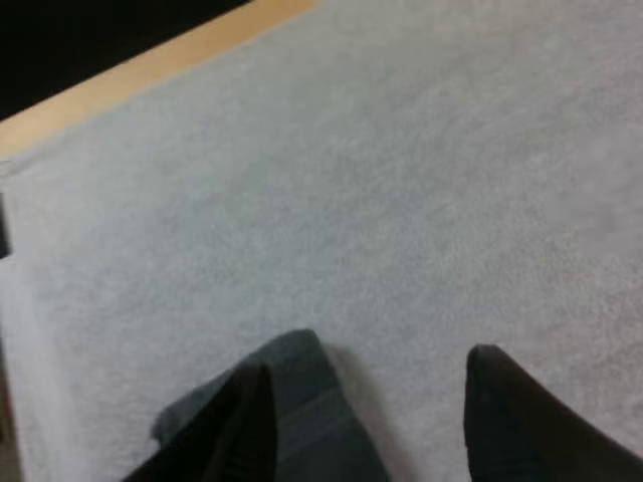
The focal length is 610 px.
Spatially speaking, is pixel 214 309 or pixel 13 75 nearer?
pixel 214 309

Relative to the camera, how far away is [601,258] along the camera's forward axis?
1.432ft

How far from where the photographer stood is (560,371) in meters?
0.406

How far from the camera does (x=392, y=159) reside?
0.512 metres

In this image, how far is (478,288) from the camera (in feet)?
1.458

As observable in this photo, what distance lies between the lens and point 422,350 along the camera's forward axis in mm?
432

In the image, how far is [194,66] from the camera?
0.593 meters

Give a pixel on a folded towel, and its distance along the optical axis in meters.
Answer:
[310,397], 0.417 meters

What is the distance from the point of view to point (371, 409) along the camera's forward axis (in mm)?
420

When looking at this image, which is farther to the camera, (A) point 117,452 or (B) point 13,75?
(B) point 13,75

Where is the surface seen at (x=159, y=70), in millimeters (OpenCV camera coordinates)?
(-170, -176, 598)

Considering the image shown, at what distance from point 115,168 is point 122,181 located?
0.057ft

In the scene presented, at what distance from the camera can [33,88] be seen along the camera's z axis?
0.617m

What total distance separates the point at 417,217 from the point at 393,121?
0.328ft

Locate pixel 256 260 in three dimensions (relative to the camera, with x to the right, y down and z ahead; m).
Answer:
(-0.063, 0.007, 0.493)

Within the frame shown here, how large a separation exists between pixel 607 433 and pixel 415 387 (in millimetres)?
121

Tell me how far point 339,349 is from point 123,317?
0.591 ft
